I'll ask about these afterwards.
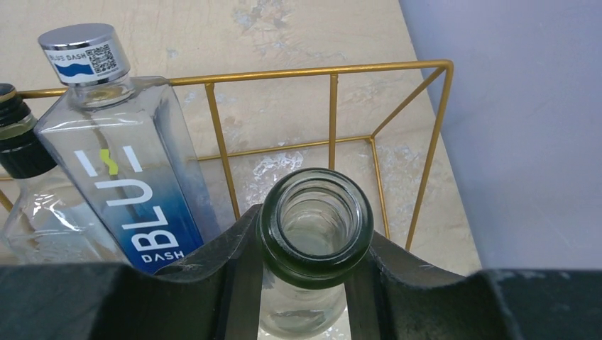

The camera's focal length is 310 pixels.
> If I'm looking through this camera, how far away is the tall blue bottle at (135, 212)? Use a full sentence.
As far as I can tell, the tall blue bottle at (135, 212) is 19.6 cm from the camera.
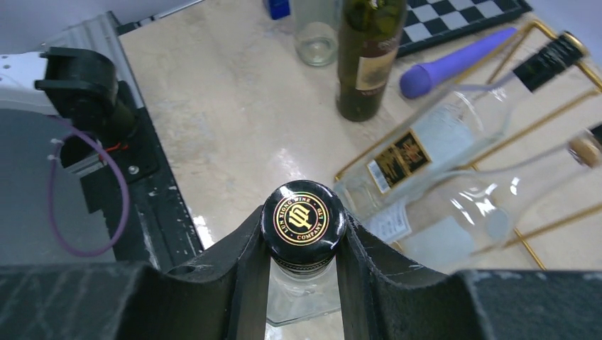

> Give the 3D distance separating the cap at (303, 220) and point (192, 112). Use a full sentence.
The distance of the cap at (303, 220) from point (192, 112) is about 46.9 cm.
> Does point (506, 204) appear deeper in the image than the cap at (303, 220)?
yes
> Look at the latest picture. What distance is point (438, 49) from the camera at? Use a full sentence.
The camera is separated from point (438, 49) by 53.6 cm.
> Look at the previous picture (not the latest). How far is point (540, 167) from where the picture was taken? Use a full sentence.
In camera coordinates, point (540, 167) has a depth of 30.9 cm.
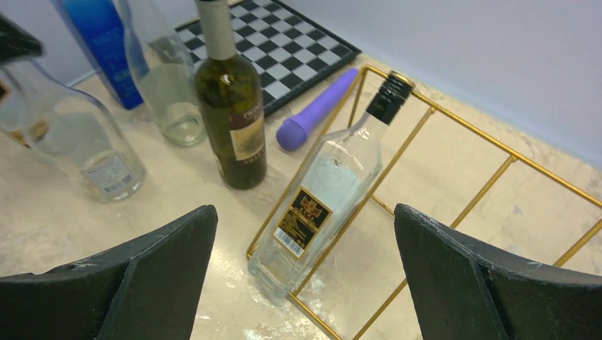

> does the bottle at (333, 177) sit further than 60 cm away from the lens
no
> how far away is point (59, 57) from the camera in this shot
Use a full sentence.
The estimated depth of point (59, 57) from the camera is 58.1 cm.
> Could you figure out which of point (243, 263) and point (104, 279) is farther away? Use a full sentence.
For point (243, 263) versus point (104, 279), the deeper object is point (243, 263).
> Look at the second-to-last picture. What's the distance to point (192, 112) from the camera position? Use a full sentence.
The scene depth at point (192, 112) is 51.5 cm.
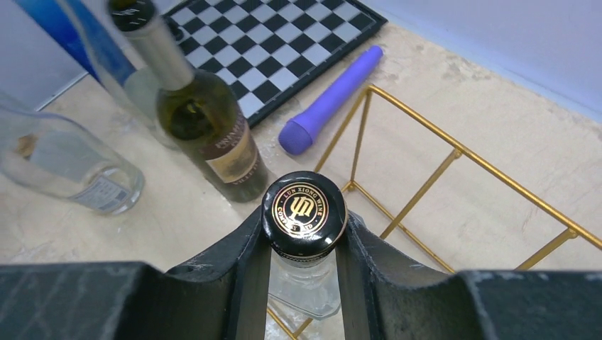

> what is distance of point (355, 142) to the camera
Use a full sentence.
The depth of point (355, 142) is 46.2 cm.
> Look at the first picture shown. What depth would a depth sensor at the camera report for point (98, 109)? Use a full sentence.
As far as I can tell, point (98, 109) is 15.9 cm from the camera.
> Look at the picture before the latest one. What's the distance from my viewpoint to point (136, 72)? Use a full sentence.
Looking through the camera, point (136, 72) is about 39.4 cm away.
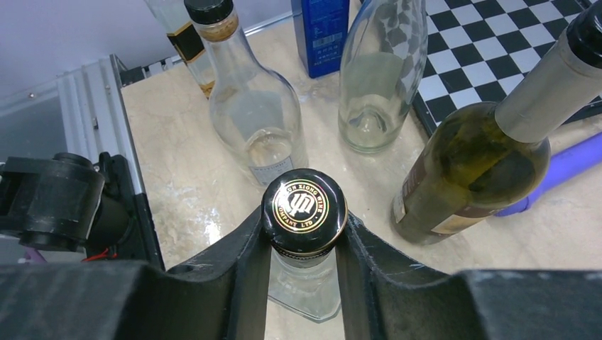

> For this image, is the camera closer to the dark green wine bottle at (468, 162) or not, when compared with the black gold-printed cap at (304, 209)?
no
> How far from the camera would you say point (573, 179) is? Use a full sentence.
From where the picture was taken, point (573, 179) is about 37.7 cm away.
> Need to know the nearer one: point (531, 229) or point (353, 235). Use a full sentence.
Out of point (531, 229) and point (353, 235), closest to the camera is point (353, 235).
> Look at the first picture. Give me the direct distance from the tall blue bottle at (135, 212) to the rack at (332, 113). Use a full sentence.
The distance from the tall blue bottle at (135, 212) to the rack at (332, 113) is 15.0 cm.
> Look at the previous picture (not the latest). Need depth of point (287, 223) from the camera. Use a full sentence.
The estimated depth of point (287, 223) from the camera is 10.7 cm.
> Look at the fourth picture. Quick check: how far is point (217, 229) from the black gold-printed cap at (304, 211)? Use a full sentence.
The estimated distance from the black gold-printed cap at (304, 211) to point (217, 229) is 34.4 cm.
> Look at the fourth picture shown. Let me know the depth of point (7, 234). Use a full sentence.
The range from the camera to point (7, 234) is 44.1 cm.
